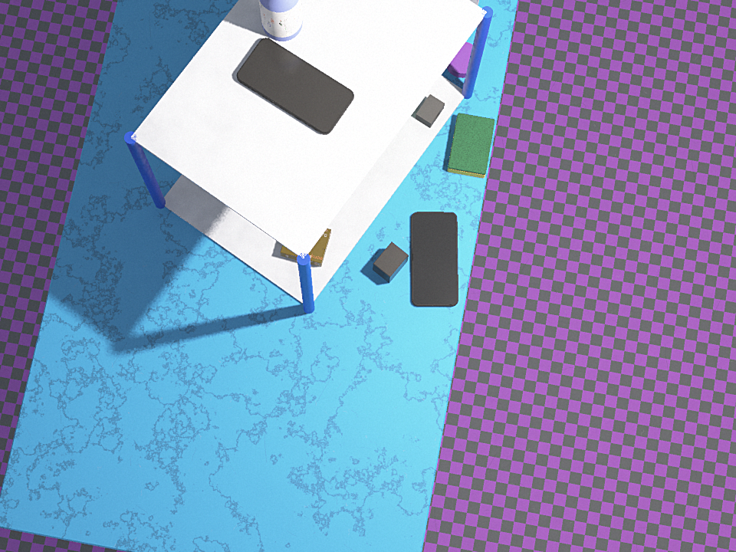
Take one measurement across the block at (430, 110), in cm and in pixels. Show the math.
True span ~ 4.5 cm
Edge pixels: (422, 123), (438, 99)
Apparent span = sqrt((438 - 422)**2 + (123 - 99)**2) = 29 px
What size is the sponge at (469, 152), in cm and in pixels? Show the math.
True span ~ 9.5 cm
Edge pixels: (466, 175), (476, 115)
Apparent span = sqrt((476 - 466)**2 + (175 - 115)**2) = 61 px
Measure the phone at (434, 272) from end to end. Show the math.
True span ~ 14.5 cm
Edge pixels: (434, 211), (434, 306)
Apparent span = 306 - 211 = 95 px
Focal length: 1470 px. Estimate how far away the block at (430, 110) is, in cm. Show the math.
Depth = focal length * true span / apparent span = 1470 * 4.5 / 29 = 228.1 cm
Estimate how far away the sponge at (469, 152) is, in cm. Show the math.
Depth = focal length * true span / apparent span = 1470 * 9.5 / 61 = 228.9 cm
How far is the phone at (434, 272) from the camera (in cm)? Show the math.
Depth = focal length * true span / apparent span = 1470 * 14.5 / 95 = 224.4 cm
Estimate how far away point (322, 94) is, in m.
1.922
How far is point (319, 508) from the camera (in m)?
2.134
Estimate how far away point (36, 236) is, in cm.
296.4
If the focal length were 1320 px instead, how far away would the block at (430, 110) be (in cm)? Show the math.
Depth = focal length * true span / apparent span = 1320 * 4.5 / 29 = 204.8 cm
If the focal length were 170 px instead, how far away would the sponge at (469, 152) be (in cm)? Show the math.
Depth = focal length * true span / apparent span = 170 * 9.5 / 61 = 26.5 cm
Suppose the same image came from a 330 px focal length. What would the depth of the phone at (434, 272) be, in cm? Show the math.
Depth = focal length * true span / apparent span = 330 * 14.5 / 95 = 50.4 cm
